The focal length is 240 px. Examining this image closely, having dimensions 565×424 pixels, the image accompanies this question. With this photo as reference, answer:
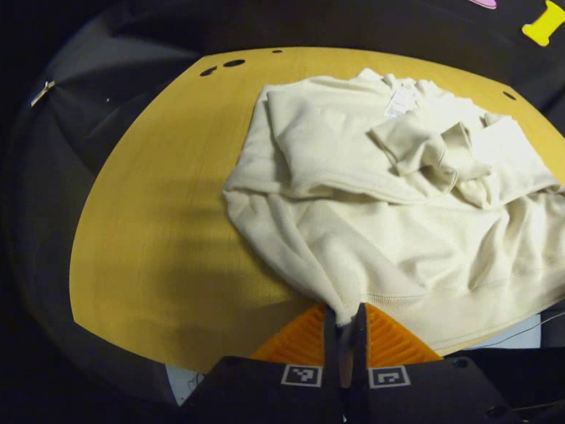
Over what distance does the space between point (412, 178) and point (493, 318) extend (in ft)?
0.602

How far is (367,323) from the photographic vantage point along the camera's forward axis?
0.337ft

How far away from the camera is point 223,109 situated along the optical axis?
0.343 meters

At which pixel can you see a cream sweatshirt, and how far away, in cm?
[407, 229], 18.4 cm

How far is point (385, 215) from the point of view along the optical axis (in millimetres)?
191

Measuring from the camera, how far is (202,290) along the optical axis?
188mm

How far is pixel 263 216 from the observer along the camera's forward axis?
202 millimetres

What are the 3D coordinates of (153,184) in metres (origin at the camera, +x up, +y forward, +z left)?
(0.037, 0.268, 0.171)

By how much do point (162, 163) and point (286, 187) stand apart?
19.6 centimetres

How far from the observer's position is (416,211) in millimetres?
192

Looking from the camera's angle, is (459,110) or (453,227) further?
(459,110)

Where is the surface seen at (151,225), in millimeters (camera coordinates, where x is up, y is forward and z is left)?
(-18, 234, 152)

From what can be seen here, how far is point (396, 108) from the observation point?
0.302 meters

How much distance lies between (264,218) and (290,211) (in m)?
0.024

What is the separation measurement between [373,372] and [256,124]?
30.3 centimetres

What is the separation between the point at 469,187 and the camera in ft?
0.613

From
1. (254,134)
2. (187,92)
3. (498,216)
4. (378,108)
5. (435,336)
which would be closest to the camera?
(435,336)

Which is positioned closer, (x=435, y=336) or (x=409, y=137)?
(x=435, y=336)

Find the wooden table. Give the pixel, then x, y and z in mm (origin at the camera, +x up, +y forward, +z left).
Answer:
(161,229), at (-21, 230, 135)
